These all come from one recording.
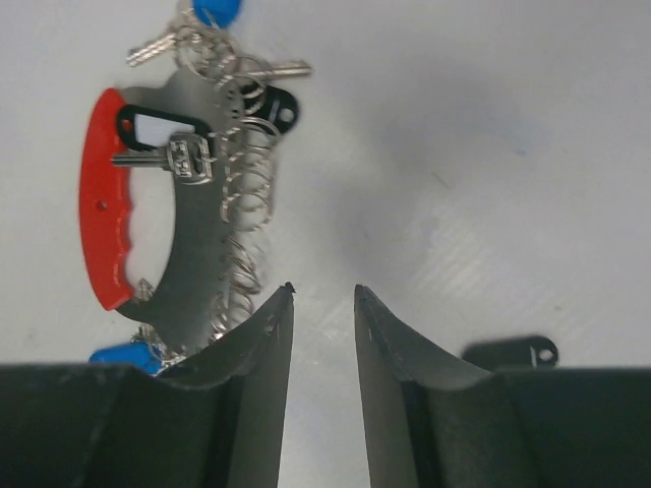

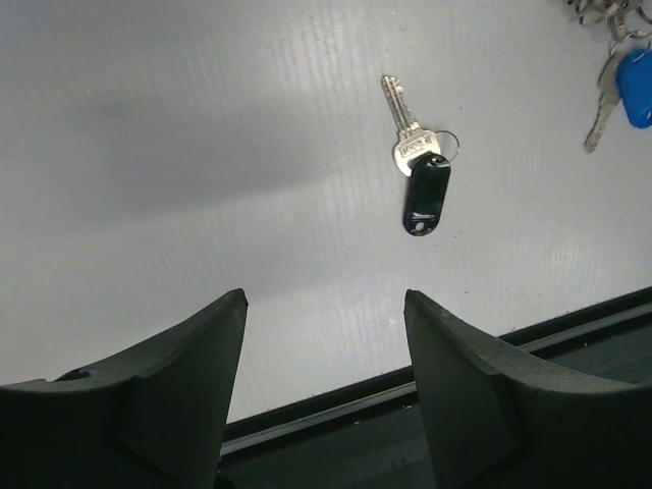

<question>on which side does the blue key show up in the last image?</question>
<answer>right</answer>
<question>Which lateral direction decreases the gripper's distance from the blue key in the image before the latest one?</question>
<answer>left</answer>
